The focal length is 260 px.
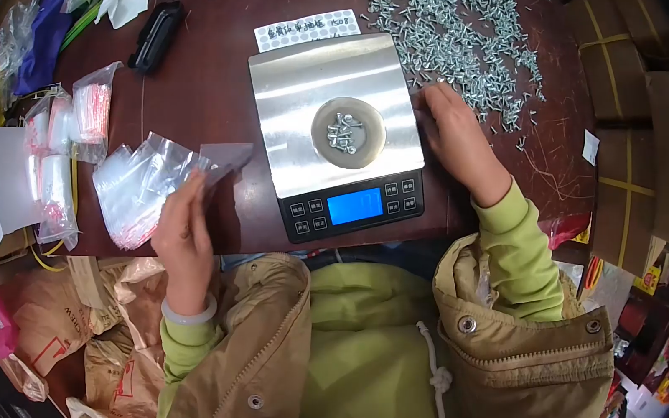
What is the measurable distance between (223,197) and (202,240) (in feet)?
0.248

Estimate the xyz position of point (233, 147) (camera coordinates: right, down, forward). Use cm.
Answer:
(-11.7, -7.1, 27.6)

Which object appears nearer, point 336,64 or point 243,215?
point 243,215

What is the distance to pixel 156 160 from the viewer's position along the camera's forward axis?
0.270 metres

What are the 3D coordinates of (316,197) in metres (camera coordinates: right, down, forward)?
(-0.020, -0.012, 0.276)

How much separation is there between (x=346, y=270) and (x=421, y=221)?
0.110 metres

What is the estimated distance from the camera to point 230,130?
10.77 inches

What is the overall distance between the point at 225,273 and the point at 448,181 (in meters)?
0.373

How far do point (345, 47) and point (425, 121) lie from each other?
642mm

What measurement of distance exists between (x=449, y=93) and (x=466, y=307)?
20.7 centimetres

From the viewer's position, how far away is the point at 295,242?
297 millimetres

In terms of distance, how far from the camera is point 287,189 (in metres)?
0.260

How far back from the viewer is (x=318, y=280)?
306mm

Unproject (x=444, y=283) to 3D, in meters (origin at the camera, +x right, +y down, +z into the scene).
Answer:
(0.102, 0.068, 0.216)

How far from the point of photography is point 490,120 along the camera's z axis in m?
0.289

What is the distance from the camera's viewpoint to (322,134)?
23.8cm

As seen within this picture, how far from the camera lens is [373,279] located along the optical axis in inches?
12.24

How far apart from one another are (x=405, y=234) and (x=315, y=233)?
112mm

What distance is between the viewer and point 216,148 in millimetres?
277
